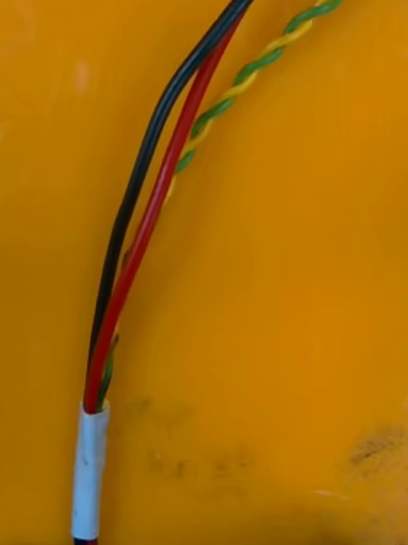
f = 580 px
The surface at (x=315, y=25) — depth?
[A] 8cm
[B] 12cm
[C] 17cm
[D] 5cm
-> A
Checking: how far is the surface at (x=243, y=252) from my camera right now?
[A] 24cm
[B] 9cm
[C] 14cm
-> B
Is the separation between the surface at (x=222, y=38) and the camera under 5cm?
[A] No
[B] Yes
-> A
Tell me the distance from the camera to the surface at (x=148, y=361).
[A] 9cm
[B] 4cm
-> A
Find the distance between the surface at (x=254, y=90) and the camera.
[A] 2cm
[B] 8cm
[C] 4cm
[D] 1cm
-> B
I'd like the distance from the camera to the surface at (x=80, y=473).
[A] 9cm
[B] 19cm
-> A
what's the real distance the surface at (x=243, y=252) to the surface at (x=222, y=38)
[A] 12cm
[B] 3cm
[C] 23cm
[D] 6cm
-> B
